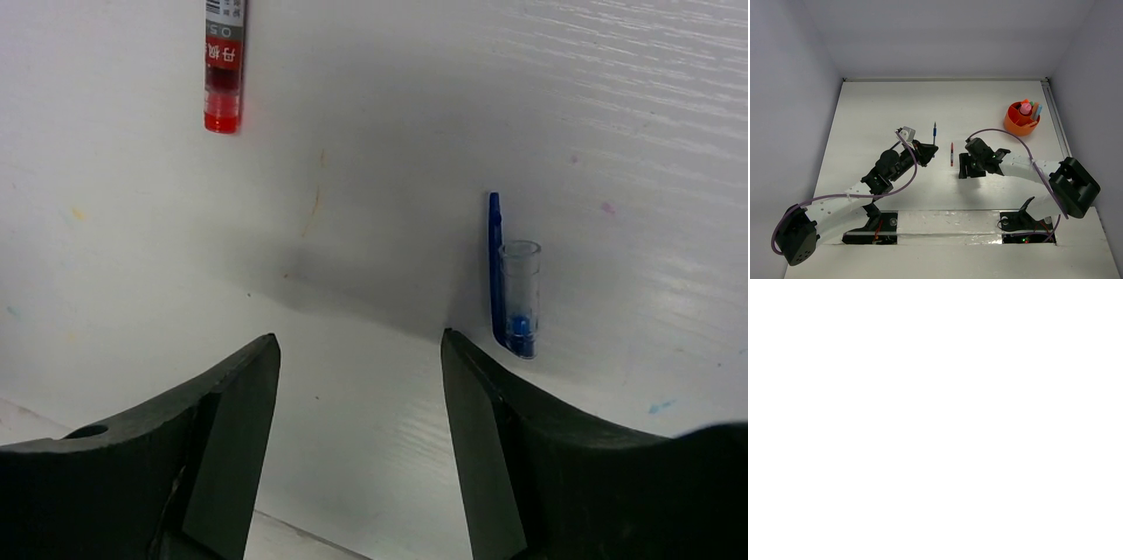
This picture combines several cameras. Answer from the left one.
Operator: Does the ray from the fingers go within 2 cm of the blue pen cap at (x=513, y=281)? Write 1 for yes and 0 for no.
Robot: 0
